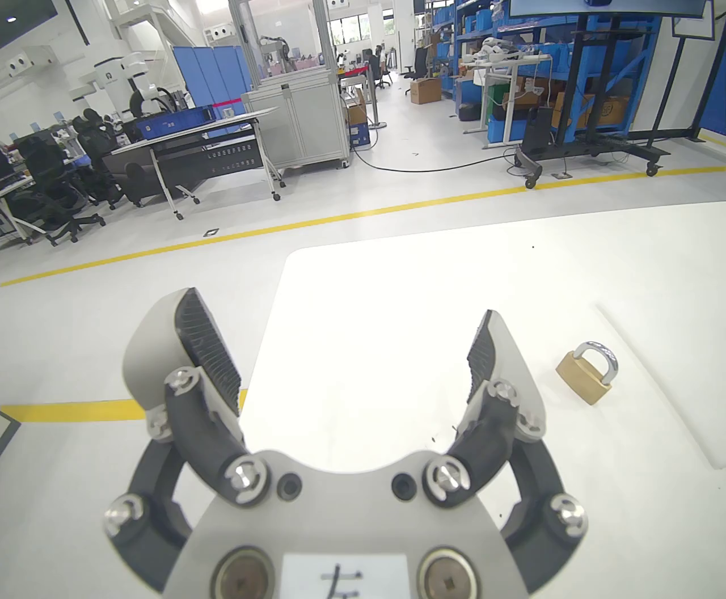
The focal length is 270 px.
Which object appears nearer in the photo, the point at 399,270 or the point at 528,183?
the point at 399,270

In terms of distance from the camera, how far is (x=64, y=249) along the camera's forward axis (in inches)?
104.47

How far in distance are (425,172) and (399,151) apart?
2.138 feet

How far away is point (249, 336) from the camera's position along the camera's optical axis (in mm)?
1345

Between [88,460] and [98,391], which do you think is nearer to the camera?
[88,460]

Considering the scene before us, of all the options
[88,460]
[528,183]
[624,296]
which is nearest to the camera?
[624,296]

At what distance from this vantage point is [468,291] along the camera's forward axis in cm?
37.8

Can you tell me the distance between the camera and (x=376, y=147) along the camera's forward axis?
3.02 meters

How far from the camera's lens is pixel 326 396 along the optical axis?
12.07 inches

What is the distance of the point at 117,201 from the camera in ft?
10.99

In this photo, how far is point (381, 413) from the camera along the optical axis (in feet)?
0.93

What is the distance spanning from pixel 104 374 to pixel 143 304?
515 millimetres

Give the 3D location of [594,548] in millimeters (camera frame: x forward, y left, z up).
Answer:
(180, -183, -189)

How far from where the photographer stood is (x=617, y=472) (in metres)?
0.21

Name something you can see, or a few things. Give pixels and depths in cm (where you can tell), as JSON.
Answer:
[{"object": "thin white sheet", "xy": [668, 363]}, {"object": "lock", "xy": [587, 378], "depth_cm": 24.5}, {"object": "tabletop", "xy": [397, 296], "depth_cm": 39.4}]

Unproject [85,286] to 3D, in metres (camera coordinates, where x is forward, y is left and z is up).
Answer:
(2.010, 2.099, 0.106)

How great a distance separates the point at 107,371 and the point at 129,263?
116.4cm

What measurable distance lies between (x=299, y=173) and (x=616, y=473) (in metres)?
3.12
